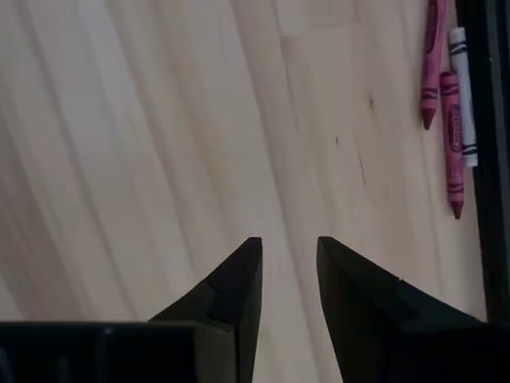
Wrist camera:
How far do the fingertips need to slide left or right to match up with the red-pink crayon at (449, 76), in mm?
Right 101 mm.
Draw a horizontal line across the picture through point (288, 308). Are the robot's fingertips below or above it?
Above.
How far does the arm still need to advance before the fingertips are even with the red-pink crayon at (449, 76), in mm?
117 mm.
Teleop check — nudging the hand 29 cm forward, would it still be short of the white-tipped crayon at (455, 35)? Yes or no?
No.
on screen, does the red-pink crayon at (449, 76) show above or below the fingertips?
Above.
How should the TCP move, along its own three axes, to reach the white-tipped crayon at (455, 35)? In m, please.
Right 0.103 m, up 0.069 m and forward 0.122 m.
